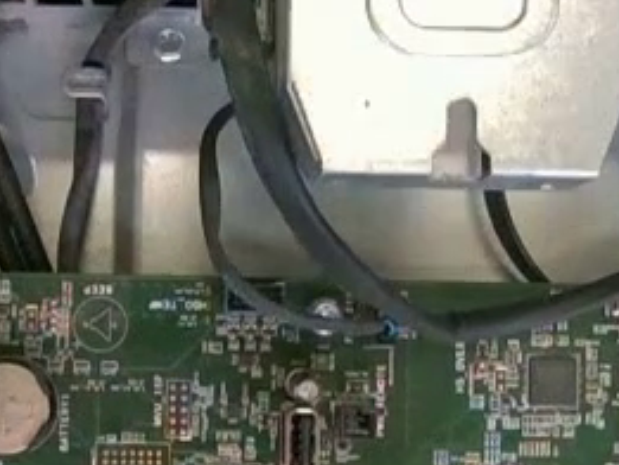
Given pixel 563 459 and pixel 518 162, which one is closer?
pixel 518 162

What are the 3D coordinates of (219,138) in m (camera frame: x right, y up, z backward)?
(-0.022, 0.022, -0.229)

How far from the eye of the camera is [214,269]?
22.5 centimetres

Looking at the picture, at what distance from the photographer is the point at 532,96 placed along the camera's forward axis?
0.138m

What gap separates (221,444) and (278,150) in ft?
0.286

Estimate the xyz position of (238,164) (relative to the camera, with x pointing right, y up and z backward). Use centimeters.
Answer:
(-1.7, 1.6, -22.9)

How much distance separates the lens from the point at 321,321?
20.9cm

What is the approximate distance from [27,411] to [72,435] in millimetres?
12

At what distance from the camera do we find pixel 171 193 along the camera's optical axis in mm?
227

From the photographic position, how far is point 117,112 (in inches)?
8.97

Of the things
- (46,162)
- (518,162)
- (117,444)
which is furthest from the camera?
(46,162)

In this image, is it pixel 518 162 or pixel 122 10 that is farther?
pixel 122 10

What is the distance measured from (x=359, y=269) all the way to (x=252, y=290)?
4.3cm

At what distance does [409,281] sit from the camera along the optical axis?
23.0 cm

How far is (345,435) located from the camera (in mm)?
210

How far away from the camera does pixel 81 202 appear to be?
22.3 cm

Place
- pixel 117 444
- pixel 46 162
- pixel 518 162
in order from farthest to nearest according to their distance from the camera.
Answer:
pixel 46 162 > pixel 117 444 > pixel 518 162

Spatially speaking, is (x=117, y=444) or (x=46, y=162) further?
(x=46, y=162)

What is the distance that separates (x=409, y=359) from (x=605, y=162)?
0.071 m

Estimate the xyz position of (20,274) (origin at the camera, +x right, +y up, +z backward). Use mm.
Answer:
(-65, -9, -207)

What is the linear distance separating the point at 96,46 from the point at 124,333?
0.225ft

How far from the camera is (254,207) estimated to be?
22.8cm

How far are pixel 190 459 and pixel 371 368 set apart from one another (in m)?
0.045
